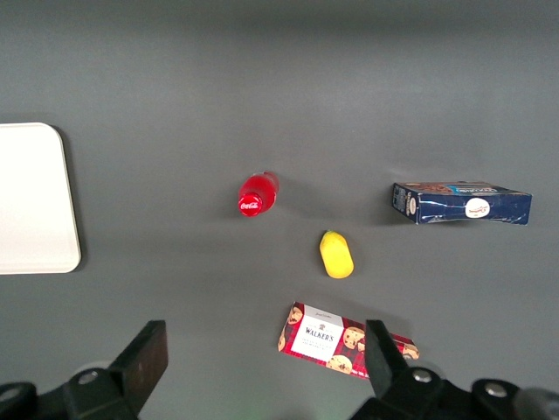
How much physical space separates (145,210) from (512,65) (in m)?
0.650

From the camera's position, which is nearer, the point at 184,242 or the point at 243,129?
the point at 243,129

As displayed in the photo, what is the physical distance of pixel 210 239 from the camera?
0.596 m

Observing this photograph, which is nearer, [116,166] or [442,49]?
[442,49]

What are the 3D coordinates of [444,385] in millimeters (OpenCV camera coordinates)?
(44, 48, 91)

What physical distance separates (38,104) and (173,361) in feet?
1.696

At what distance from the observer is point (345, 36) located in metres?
0.527

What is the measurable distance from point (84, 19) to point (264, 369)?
0.681 metres

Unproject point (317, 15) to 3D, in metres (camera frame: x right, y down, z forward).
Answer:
(0.053, -0.305, 0.523)

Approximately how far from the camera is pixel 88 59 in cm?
54.4

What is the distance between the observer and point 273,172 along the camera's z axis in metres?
0.571

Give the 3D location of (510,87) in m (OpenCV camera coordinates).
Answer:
(0.364, -0.198, 0.534)

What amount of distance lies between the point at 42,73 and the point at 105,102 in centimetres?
11.2

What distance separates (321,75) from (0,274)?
68.1 cm

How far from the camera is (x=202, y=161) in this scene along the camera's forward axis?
1.873ft

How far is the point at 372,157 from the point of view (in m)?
0.562

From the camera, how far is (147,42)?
0.537 metres

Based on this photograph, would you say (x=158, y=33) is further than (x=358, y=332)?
No

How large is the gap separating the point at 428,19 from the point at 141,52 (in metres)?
0.457

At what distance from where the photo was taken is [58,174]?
57.9cm

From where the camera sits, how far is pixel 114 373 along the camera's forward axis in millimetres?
105
